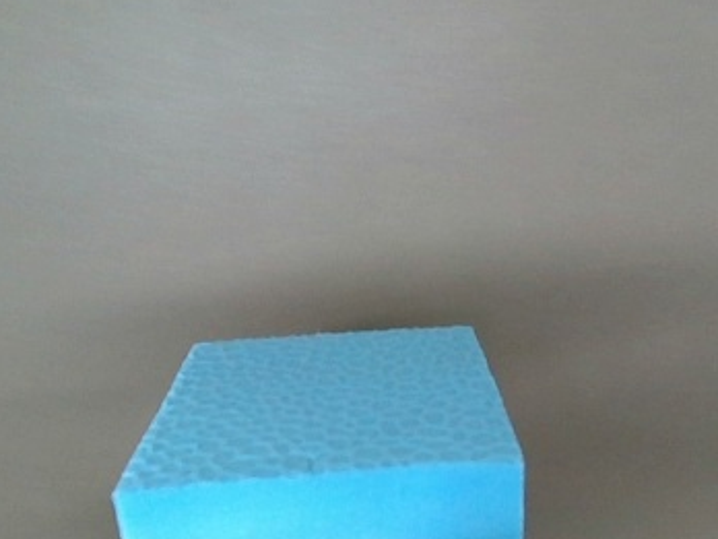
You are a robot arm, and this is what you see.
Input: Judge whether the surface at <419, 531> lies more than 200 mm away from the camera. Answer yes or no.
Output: No.
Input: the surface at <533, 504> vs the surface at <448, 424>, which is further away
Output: The surface at <533, 504>.
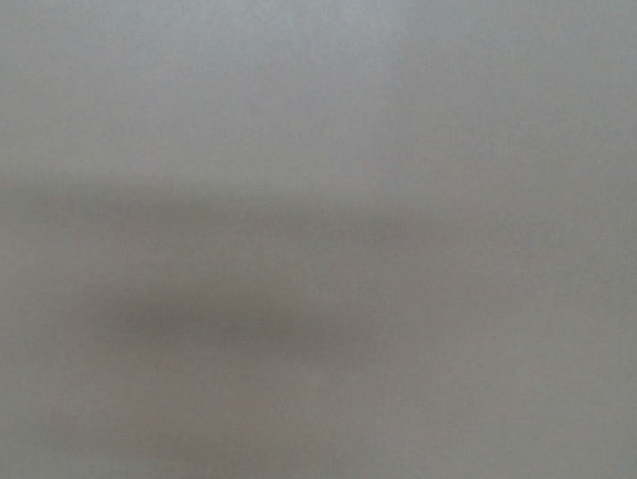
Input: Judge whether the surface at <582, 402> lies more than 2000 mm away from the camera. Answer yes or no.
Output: No.
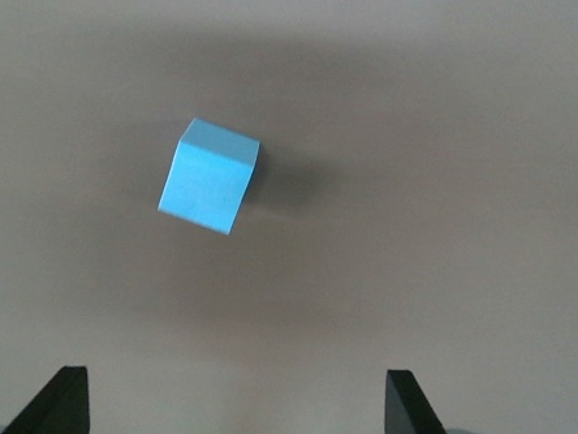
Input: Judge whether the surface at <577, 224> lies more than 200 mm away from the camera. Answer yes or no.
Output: Yes.
